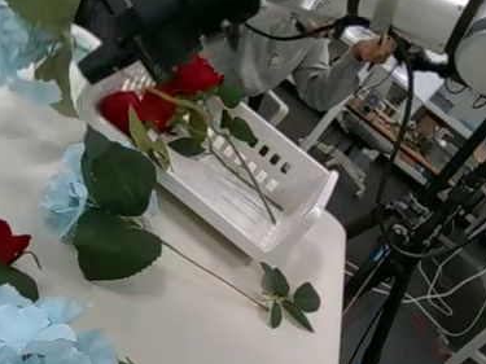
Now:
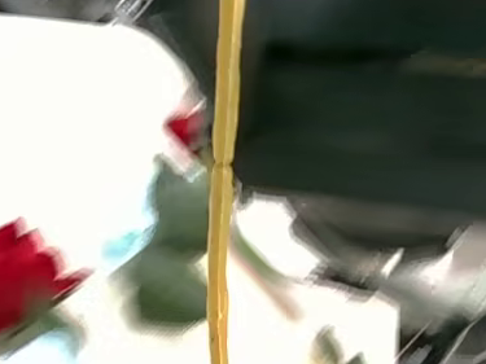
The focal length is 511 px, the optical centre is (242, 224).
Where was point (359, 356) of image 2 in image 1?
[306, 285]
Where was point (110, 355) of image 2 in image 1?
hidden
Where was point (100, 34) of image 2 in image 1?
hidden
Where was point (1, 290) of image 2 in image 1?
out of view
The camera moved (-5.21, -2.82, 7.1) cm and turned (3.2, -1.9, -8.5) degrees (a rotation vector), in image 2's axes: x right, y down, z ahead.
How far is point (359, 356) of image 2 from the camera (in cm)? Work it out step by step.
In image 1: (306, 285)
Lens distortion: small
Corrected for the turn = (306, 285) rotated by (-3.2, 1.9, 8.5) degrees = (312, 325)
Shift in x = 312 − 359 = -47 px
Pixels from centre = 312 − 242 = 70 px
Depth = (focal length × move right − pixels from centre × move ahead) ÷ shift = (511 × (-5.21) − 70 × 7.1) ÷ (-47) = (-2662.31 − 497) ÷ (-47) = -3159.31 ÷ (-47) = 67.2 cm
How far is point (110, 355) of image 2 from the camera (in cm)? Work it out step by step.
In image 1: hidden, so can't triangulate
Depth by eye ≈ 40.5 cm
